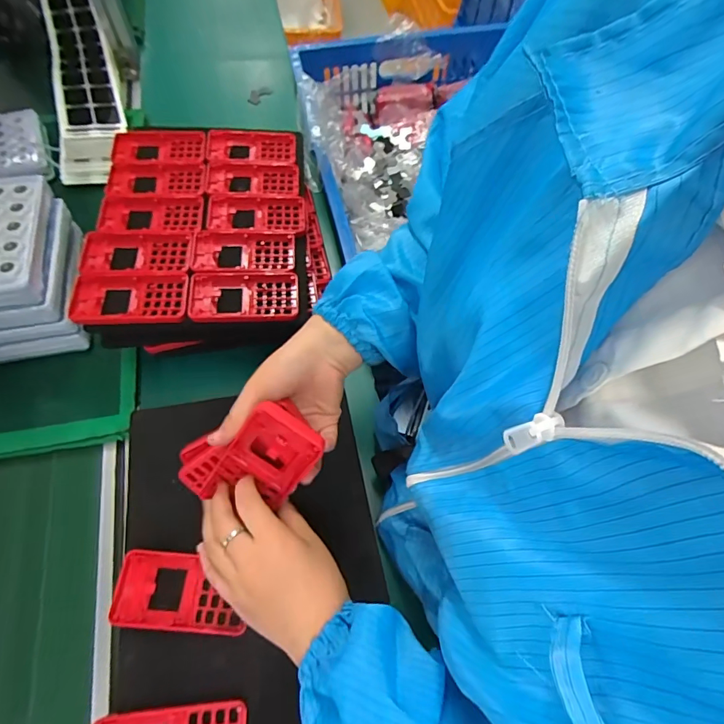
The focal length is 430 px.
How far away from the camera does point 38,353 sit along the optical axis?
1.719 ft

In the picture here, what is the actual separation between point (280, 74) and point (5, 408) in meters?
0.863

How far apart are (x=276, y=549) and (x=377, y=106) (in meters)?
0.961

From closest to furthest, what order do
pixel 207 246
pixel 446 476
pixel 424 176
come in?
1. pixel 446 476
2. pixel 424 176
3. pixel 207 246

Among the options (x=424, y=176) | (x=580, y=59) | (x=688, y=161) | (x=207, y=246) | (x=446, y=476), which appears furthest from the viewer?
(x=207, y=246)

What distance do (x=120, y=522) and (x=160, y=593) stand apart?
115 millimetres

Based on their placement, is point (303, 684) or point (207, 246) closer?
point (303, 684)

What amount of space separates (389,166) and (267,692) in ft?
2.768

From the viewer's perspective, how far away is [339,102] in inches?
36.96

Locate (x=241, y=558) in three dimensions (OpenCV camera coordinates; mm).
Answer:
(-89, 145, 315)

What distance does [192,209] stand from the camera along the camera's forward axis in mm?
556

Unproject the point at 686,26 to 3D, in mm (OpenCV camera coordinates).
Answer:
(103, -106, 136)

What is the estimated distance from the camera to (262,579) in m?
0.307

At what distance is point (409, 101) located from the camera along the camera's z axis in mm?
933

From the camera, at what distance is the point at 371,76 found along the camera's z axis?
90.1 centimetres

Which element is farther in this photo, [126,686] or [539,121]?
[126,686]

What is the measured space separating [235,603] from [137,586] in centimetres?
13.9

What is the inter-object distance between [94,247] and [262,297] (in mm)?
211

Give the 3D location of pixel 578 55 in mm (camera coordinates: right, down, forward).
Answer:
(77, -110, 153)

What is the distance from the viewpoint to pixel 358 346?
0.367m

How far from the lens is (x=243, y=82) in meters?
1.003

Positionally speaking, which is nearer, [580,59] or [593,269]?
[593,269]

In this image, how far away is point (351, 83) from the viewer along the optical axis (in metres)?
0.901
